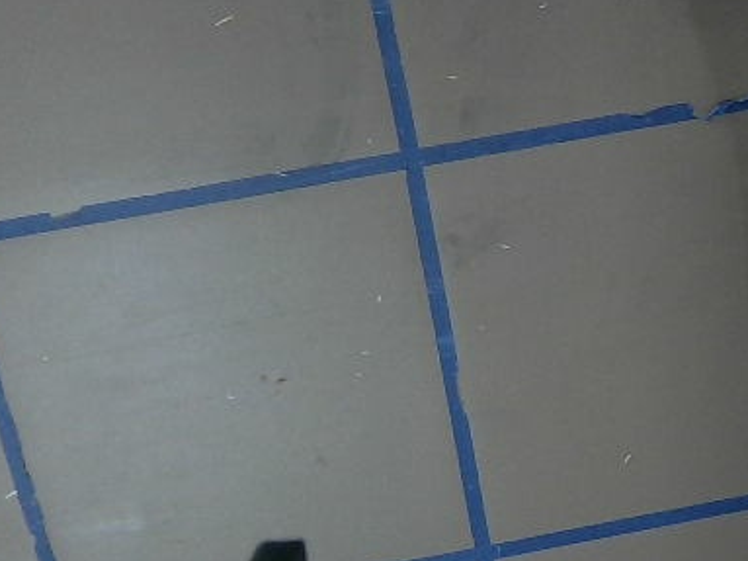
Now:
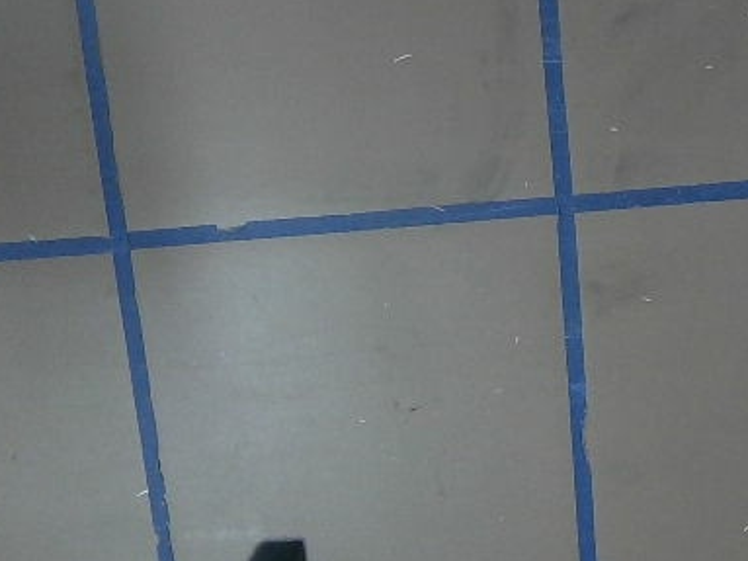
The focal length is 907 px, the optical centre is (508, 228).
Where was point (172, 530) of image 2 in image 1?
[47, 529]
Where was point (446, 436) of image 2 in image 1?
[318, 404]
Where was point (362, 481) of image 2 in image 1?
[238, 458]
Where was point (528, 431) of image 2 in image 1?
[400, 389]
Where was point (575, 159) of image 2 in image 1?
[416, 111]
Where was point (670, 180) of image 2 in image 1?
[516, 125]
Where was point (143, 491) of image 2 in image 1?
[11, 493]
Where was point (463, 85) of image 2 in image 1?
[292, 44]
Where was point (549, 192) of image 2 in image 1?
[394, 147]
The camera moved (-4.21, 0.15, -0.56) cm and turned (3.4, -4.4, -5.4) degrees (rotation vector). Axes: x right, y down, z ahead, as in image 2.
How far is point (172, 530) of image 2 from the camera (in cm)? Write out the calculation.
Same point in image 1: (47, 529)
Lens distortion: small
Corrected for the turn = (47, 529) rotated by (-3.4, 4.4, 5.4) degrees = (95, 536)
Disparity in x = 95 − 172 = -77 px
Pixels from centre = 95 − 508 = -413 px
Depth = (focal length × move right − pixels from centre × move ahead) ÷ disparity = (907 × (-4.21) − (-413) × (-0.56)) ÷ (-77) = (-3818.47 − 231.28) ÷ (-77) = -4049.75 ÷ (-77) = 52.6 cm
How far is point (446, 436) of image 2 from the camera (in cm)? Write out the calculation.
Same point in image 1: (318, 404)
Lens distortion: small
Corrected for the turn = (318, 404) rotated by (-3.4, 4.4, 5.4) degrees = (370, 442)
Disparity in x = 370 − 446 = -76 px
Pixels from centre = 370 − 508 = -138 px
Depth = (focal length × move right − pixels from centre × move ahead) ÷ disparity = (907 × (-4.21) − (-138) × (-0.56)) ÷ (-76) = (-3818.47 − 77.28) ÷ (-76) = -3895.75 ÷ (-76) = 51.3 cm
